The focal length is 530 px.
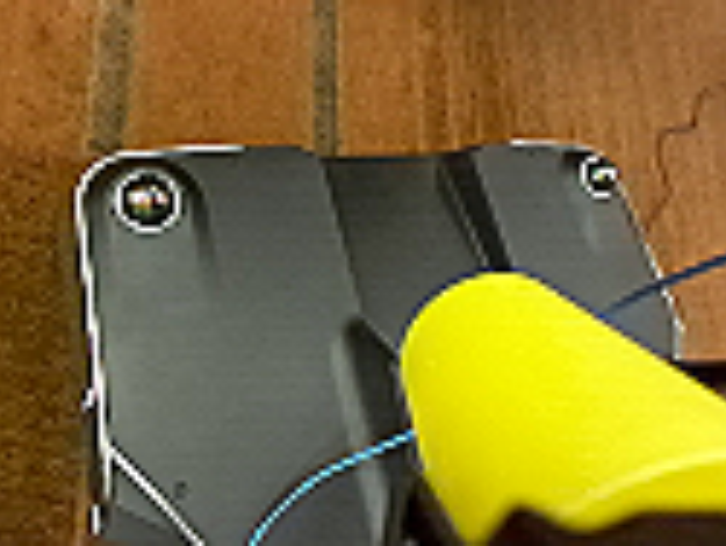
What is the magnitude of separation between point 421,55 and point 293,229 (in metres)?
0.638

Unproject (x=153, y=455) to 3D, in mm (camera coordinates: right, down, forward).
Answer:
(-151, 133, 377)

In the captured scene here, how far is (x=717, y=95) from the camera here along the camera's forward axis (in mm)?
1353

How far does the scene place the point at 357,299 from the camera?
1.568 ft

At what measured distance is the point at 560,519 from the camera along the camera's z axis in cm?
9.3

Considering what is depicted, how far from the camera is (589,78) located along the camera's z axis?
1163mm

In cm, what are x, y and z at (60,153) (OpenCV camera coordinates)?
(-39.9, -15.8, 68.5)

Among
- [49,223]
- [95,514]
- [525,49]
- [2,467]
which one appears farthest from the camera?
[525,49]

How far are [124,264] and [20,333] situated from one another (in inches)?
12.19

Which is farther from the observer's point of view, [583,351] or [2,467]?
[2,467]

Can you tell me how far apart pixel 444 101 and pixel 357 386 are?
2.284ft

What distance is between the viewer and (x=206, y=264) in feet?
1.457

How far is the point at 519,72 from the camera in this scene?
107.6 centimetres

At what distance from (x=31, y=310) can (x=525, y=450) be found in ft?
2.242

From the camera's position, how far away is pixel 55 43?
70.9 centimetres

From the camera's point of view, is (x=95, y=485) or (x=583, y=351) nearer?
(x=583, y=351)

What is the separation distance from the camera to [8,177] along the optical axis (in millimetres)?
654
